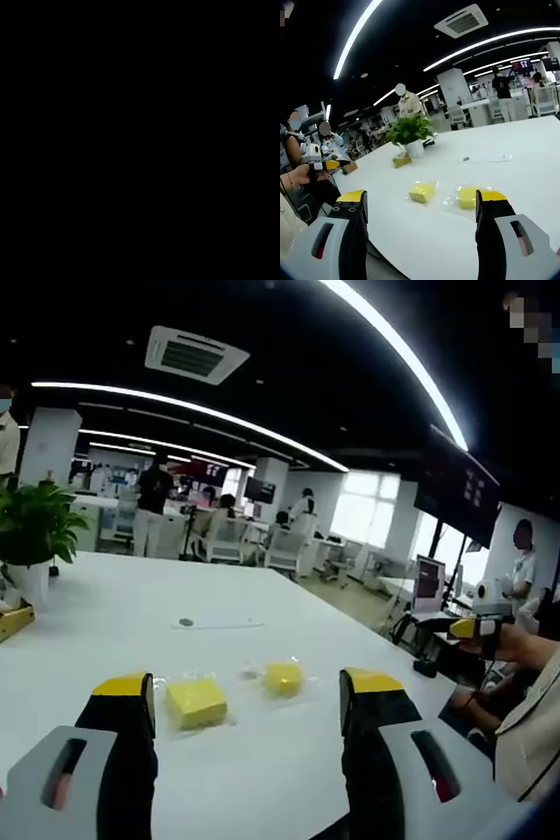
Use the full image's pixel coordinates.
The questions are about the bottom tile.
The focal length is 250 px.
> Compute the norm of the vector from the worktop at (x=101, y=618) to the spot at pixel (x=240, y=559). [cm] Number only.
265.9
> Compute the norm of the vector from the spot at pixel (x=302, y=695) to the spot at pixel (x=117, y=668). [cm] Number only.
39.4
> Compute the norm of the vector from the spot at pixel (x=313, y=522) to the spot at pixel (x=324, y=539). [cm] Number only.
128.5
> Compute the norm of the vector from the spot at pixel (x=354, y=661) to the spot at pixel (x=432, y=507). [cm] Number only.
63.0
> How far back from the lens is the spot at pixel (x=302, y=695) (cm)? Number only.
48.1
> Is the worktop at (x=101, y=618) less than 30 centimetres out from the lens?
no
